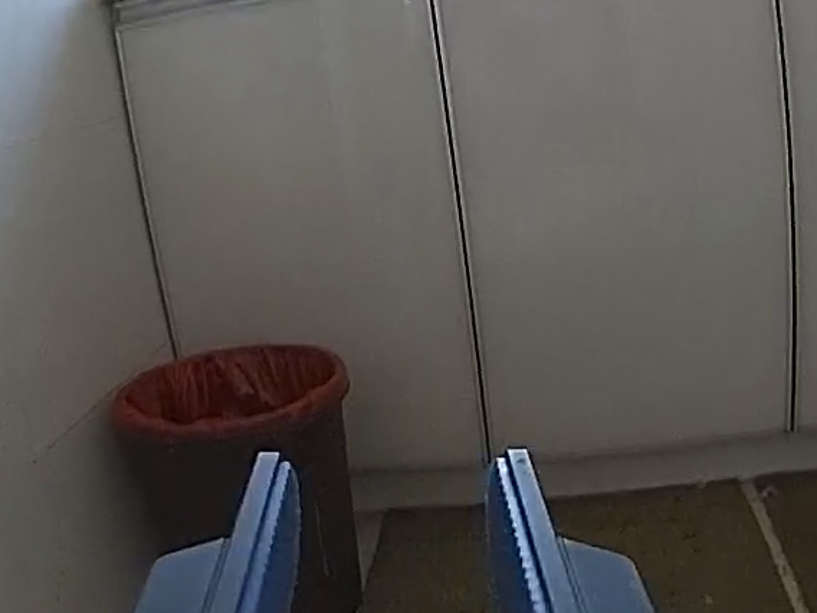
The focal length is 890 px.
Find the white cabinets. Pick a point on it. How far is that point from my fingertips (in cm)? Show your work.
Where the fingertips would meet: at (399, 507), depth ≈ 12.9 cm
White cabinets: at (624, 177), depth ≈ 100.2 cm
Ahead = object depth - fingertip depth = 100.2 - 12.9 = 87.3 cm
Right of the fingertips ≈ 26.8 cm
Down from the fingertips ≈ -13.6 cm
Straight-line distance = sqrt(ahead^2 + right^2 + down^2) = sqrt(87.3^2 + 26.8^2 + (-13.6)^2) = 92.3 cm
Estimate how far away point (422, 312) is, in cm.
108.6
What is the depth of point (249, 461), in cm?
84.9
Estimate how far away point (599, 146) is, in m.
0.996
